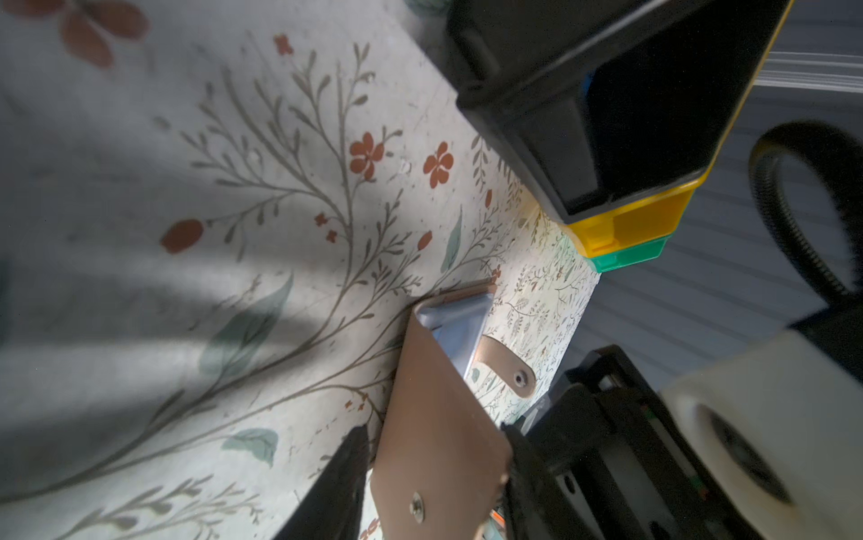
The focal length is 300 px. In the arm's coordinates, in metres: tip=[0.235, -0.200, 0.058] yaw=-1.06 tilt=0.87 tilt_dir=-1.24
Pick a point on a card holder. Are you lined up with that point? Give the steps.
Card holder: at (434, 421)
Where the gripper would land if lowered straight down: (428, 446)
Offset right in the picture ≈ 0.013 m
Offset up in the picture ≈ -0.012 m, after correcting for the viewing angle (in raw pixels, the point is above the landing spot)
Picture right, in the arm's axes = (cos(yaw), sin(yaw)) = (cos(-1.06), sin(-1.06)) = (0.489, -0.872)
Picture up, in the arm's axes = (-sin(yaw), cos(yaw)) = (0.872, 0.489)
Move = offset right × picture right + offset up × picture up = 0.013 × (0.489, -0.872) + (-0.012) × (0.872, 0.489) = (-0.004, -0.017) m
Target = tip + move = (0.235, -0.200) + (-0.004, -0.017) = (0.231, -0.217) m
Distance to move = √((-0.004)² + (-0.017)²) = 0.017 m
Lined up (within 0.02 m)? 0.017 < 0.02, so yes
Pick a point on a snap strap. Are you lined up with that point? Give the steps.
Snap strap: at (507, 365)
Where the gripper would land if lowered straight down: (428, 446)
Offset right in the picture ≈ 0.103 m
Offset up in the picture ≈ -0.072 m, after correcting for the viewing angle (in raw pixels, the point is above the landing spot)
Picture right, in the arm's axes = (cos(yaw), sin(yaw)) = (cos(-1.06), sin(-1.06)) = (0.489, -0.872)
Picture up, in the arm's axes = (-sin(yaw), cos(yaw)) = (0.872, 0.489)
Move = offset right × picture right + offset up × picture up = 0.103 × (0.489, -0.872) + (-0.072) × (0.872, 0.489) = (-0.012, -0.125) m
Target = tip + move = (0.235, -0.200) + (-0.012, -0.125) = (0.223, -0.325) m
Distance to move = √((-0.012)² + (-0.125)²) = 0.126 m
Lined up (within 0.02 m)? 0.126 ≥ 0.02, so no
